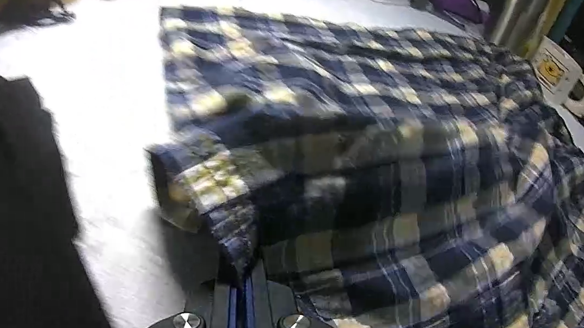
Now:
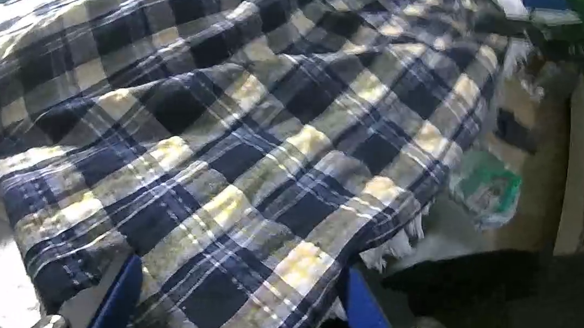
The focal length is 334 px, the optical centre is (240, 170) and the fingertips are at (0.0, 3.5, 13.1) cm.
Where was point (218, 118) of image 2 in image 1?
out of view
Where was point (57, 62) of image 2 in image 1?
[385, 202]
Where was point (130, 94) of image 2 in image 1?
[448, 299]
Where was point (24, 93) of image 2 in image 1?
[338, 227]
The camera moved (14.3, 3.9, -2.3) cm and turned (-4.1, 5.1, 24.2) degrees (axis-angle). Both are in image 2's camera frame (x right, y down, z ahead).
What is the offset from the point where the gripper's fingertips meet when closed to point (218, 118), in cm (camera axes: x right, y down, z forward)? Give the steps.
Same point in image 1: out of view, so can't triangulate
Depth ~ 15.6 cm
Right of the camera = (x - centre x) * depth / focal length = (218 - 240) * 15.6 / 334 = -1.0 cm
Down from the camera = (y - centre y) * depth / focal length = (118 - 170) * 15.6 / 334 = -2.4 cm
From the fingertips = (right, down, depth) - fingertips = (-1.0, -2.4, 15.6) - (0.0, 3.5, 13.1) = (-1.0, -5.9, 2.5) cm
If I closed now, would that point be between the fingertips? no
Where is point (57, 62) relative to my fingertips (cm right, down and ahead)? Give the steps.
Same point in image 1: (385, 202)
Lens distortion: too large to triangulate
Depth ~ 15.3 cm
Right of the camera ~ -9.8 cm
Down from the camera ~ -5.8 cm
From the fingertips = (right, down, depth) - fingertips = (-9.8, -5.8, 15.3) - (0.0, 3.5, 13.1) = (-9.8, -9.3, 2.2) cm
If I closed now, would that point be between the fingertips? no
